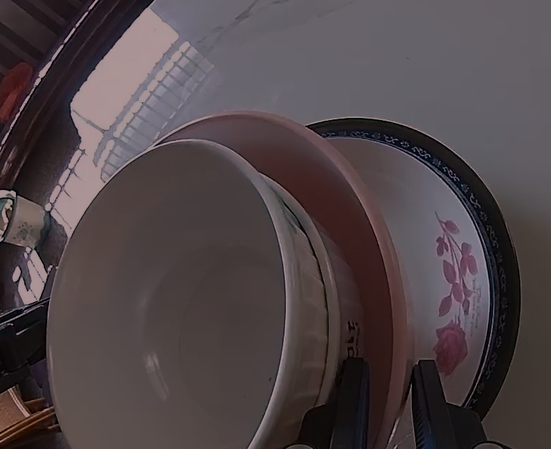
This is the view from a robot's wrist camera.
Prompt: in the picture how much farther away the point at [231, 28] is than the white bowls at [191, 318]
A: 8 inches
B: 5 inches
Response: A

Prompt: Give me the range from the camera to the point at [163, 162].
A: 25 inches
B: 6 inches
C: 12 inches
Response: B

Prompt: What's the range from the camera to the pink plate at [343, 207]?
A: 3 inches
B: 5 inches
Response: B

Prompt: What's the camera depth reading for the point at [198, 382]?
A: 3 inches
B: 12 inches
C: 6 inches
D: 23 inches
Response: C

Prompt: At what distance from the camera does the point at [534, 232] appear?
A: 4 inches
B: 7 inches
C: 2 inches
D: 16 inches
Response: B

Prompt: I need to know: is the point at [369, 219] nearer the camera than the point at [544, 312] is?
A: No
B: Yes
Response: B

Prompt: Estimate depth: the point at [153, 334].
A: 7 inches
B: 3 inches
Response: A

